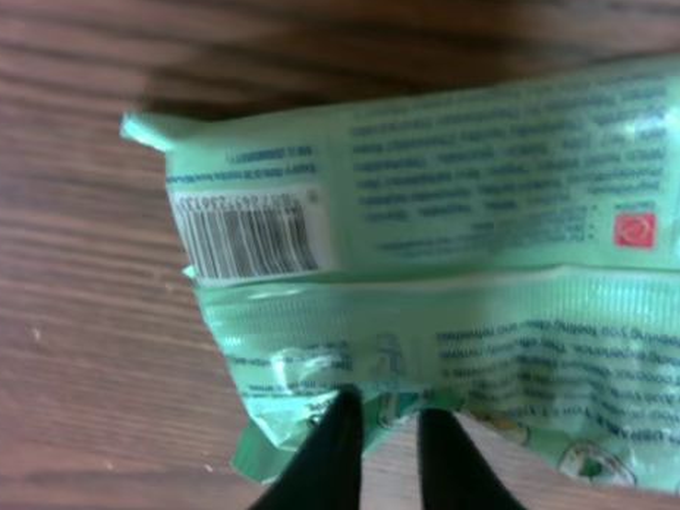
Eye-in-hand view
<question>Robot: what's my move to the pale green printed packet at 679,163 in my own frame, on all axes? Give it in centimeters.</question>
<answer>Go 4.6cm right, 5.1cm up and 0.3cm forward.</answer>
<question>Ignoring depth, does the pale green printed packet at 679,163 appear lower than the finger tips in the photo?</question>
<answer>No.</answer>
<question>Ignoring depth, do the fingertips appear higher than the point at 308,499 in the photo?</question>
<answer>Yes.</answer>
